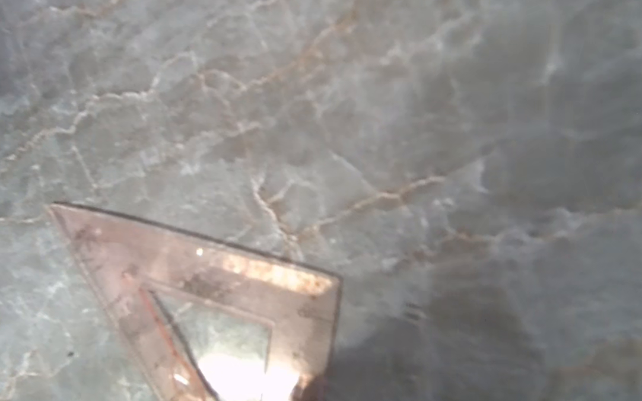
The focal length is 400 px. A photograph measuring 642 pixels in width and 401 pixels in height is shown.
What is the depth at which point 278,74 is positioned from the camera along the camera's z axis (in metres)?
0.097

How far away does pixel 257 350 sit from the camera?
10.0 centimetres

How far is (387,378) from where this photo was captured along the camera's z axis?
96mm

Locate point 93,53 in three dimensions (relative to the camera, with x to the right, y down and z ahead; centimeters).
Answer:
(-6.4, -3.8, 11.0)

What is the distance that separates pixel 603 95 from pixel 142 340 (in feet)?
0.404

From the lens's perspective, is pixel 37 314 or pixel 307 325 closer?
pixel 307 325

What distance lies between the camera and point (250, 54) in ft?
0.323

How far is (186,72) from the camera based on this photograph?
103 millimetres

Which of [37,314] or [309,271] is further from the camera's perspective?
[37,314]

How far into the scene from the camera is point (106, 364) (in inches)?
4.61

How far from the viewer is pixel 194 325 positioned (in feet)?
0.344

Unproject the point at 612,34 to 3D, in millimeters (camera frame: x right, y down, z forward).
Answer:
(55, -29, 80)

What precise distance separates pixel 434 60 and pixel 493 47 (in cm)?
1.1

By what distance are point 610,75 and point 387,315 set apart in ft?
0.208

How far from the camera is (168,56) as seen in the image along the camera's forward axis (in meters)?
0.104

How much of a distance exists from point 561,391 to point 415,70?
7.1 centimetres

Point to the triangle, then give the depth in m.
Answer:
(196, 260), 0.103 m
